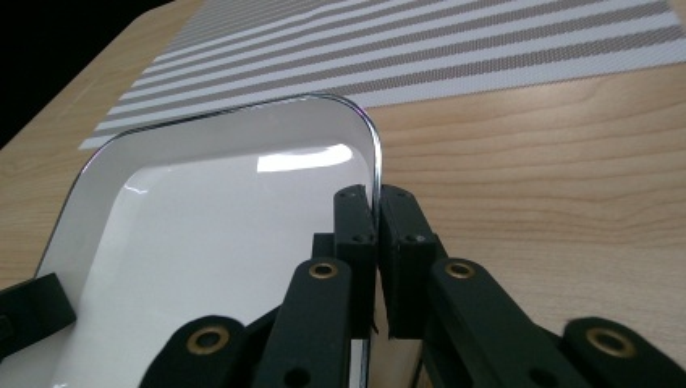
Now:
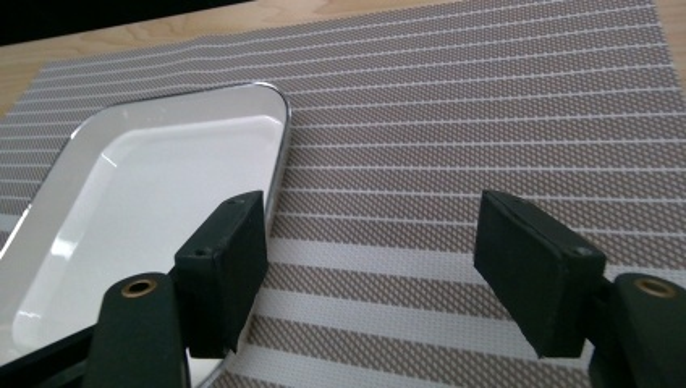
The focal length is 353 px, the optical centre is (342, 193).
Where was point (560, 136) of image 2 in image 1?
out of view
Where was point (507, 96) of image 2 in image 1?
out of view
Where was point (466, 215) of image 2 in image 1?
out of view
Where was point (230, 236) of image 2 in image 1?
on the gripper
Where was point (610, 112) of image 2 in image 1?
out of view
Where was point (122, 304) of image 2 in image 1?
on the gripper
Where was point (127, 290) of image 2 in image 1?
on the gripper
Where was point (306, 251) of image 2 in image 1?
out of view
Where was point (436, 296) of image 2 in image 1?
out of view
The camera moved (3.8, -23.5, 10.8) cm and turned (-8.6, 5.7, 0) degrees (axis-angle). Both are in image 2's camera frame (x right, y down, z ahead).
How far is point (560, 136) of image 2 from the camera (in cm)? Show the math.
Same point in image 1: out of view, so can't triangulate
Depth: about 14.4 cm
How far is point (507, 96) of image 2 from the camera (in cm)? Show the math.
Same point in image 1: out of view, so can't triangulate
Depth: about 16.0 cm
